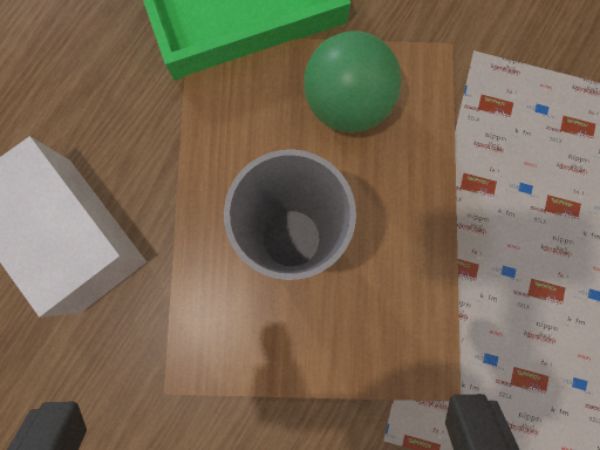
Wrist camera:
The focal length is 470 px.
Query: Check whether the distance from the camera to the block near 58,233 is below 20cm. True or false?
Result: False
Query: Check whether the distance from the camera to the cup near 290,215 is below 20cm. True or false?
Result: False
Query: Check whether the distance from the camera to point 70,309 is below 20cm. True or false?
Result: False
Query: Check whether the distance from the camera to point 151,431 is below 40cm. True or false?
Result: True
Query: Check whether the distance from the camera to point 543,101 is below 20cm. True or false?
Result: False
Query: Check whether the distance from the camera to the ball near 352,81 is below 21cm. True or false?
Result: False
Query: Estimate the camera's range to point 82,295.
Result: 30.5cm
